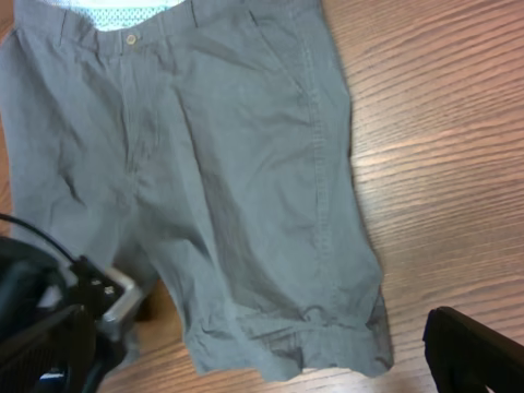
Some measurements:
Input: can u tell if the grey cloth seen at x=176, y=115 is left or right of gripper
Output: left
Input: gripper pushed 20 in where it points... still short of the grey cloth? True or false?
Output: False.
